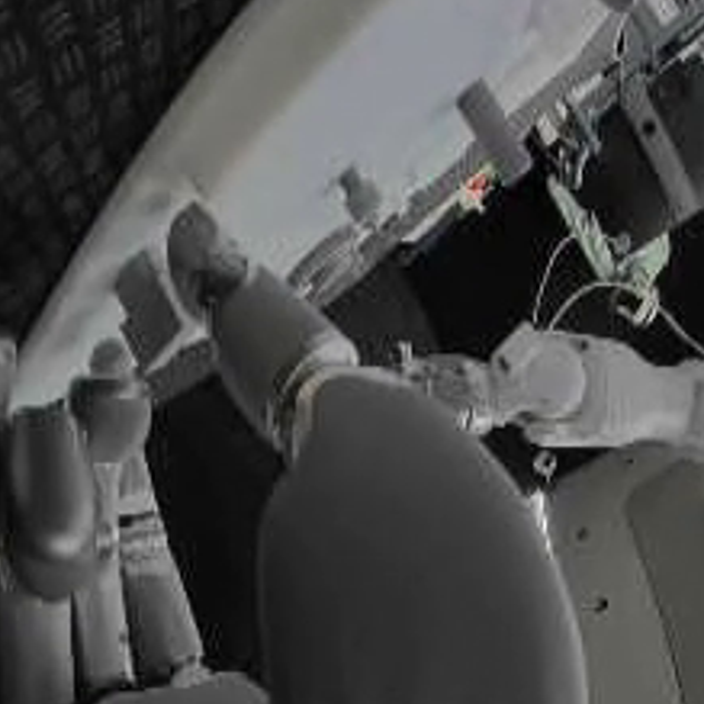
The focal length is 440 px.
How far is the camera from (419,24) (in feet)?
0.32

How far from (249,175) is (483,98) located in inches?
4.75

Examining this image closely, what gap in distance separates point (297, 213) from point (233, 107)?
0.06m

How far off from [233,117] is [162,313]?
2.02 inches

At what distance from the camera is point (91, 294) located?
112 mm

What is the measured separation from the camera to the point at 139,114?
84 mm

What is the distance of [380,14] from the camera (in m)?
0.08

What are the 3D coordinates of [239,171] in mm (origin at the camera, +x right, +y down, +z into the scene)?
(-24, -33, 93)

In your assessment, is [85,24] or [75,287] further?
[75,287]

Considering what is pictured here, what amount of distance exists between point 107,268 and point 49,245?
0.02m

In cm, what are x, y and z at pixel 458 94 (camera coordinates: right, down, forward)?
(4.8, -8.5, 17.5)

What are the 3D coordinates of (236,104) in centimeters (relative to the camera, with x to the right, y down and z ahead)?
(-2.2, -4.3, 8.7)

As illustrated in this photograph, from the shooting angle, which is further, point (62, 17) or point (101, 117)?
point (101, 117)

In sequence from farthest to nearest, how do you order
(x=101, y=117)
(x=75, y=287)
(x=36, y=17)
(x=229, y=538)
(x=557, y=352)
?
(x=229, y=538) → (x=557, y=352) → (x=75, y=287) → (x=101, y=117) → (x=36, y=17)

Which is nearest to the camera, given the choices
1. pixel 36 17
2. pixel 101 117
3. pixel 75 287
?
pixel 36 17

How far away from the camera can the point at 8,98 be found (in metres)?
0.05

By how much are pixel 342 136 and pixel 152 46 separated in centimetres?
6.2

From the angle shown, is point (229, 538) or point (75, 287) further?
point (229, 538)

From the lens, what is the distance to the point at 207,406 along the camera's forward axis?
3.018 feet

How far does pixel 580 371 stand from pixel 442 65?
0.43 metres

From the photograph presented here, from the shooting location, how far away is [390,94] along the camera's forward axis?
0.12 m

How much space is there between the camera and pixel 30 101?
56 mm

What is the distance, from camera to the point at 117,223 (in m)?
0.10
